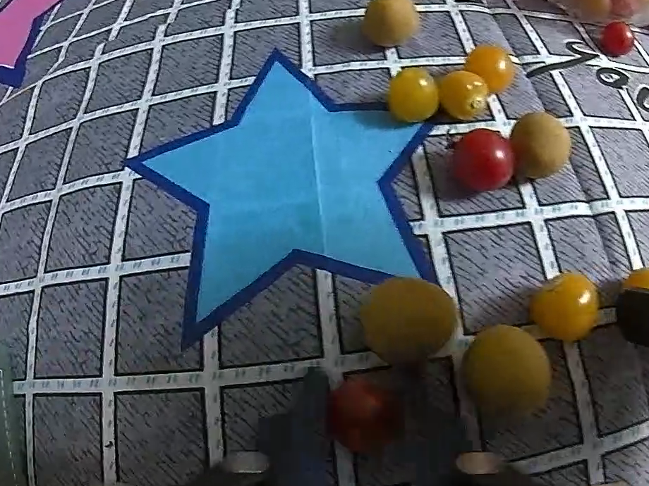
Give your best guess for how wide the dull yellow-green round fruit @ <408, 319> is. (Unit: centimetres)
I'd say 2.6 cm.
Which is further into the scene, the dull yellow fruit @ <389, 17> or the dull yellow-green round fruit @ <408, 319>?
The dull yellow fruit is farther.
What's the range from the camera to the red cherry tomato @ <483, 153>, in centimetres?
Its depth is about 13.9 cm.
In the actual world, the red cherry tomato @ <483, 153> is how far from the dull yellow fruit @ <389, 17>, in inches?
Around 3.3 in.
